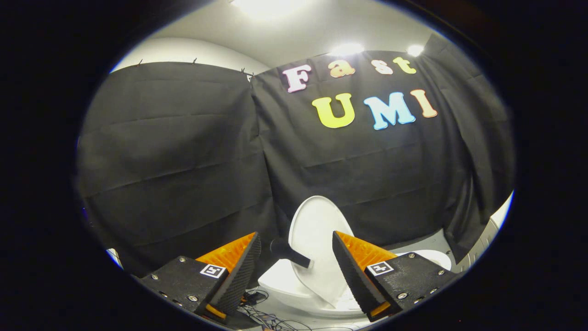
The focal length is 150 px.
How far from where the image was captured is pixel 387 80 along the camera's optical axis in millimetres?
950

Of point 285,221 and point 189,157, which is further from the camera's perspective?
point 285,221

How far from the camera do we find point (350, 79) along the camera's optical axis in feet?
3.496

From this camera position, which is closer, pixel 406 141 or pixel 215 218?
pixel 215 218

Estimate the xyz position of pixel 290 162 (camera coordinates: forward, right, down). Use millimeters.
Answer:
(1205, -61, -85)

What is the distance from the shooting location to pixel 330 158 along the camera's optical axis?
3.767ft

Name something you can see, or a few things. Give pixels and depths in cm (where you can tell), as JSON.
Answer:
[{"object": "toilet lid", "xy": [317, 239]}, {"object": "black cloth wall", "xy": [183, 161], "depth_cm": 63.5}]

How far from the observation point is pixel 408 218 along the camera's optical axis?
38.12 inches

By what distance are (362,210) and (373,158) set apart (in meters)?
0.483

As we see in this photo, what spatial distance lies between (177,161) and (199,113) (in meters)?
0.397

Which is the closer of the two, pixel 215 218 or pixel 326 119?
pixel 215 218

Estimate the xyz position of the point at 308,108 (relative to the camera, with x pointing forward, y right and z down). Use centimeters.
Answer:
(117.0, 8.3, -61.5)

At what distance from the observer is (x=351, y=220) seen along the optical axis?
1.127 m

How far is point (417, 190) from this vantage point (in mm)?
939

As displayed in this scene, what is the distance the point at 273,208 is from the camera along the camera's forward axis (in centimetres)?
113.4

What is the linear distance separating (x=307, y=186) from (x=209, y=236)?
0.836 meters

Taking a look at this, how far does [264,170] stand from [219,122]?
0.545m

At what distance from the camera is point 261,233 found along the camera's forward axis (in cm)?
96.1
